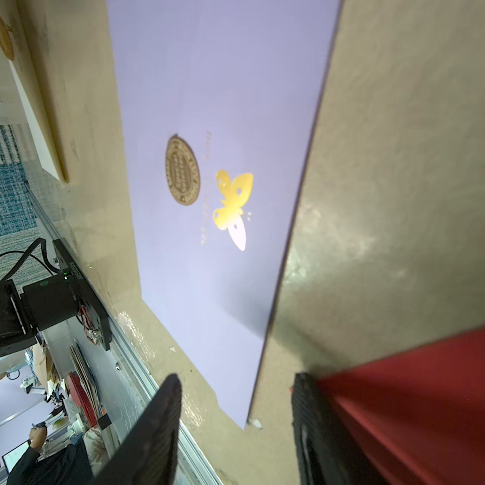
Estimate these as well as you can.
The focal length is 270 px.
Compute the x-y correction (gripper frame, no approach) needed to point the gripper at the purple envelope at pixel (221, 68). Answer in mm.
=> Left 5 mm and up 94 mm.
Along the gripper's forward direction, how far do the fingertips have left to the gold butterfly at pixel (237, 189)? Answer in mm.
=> 27 mm.
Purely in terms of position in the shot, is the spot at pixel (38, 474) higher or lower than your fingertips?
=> Lower.
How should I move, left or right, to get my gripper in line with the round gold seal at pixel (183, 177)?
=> Left.
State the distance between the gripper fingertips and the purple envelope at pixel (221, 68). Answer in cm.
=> 10.0 cm.
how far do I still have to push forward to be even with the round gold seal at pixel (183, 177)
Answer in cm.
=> 5.0 cm.
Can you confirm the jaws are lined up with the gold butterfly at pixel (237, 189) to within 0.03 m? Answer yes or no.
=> No.
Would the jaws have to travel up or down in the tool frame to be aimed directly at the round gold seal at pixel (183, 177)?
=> Up.
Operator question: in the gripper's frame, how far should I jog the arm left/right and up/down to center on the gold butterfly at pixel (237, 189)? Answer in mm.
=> Left 1 mm and up 61 mm.
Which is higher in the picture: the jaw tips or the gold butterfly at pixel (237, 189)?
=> The gold butterfly at pixel (237, 189).
